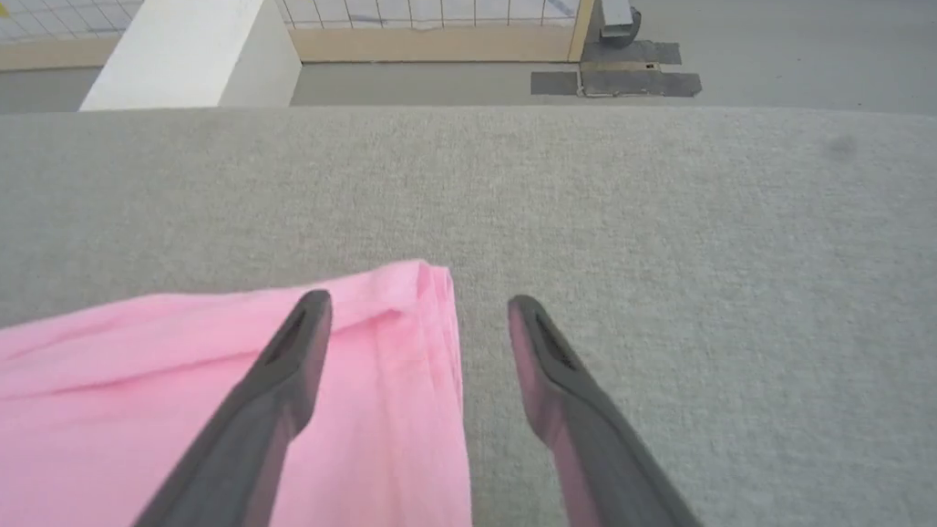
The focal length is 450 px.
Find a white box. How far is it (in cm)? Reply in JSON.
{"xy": [192, 52], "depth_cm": 62.7}
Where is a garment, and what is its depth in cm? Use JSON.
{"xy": [47, 420], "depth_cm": 17.0}
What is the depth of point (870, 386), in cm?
15.1
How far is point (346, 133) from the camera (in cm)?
24.4
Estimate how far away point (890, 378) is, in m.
0.15
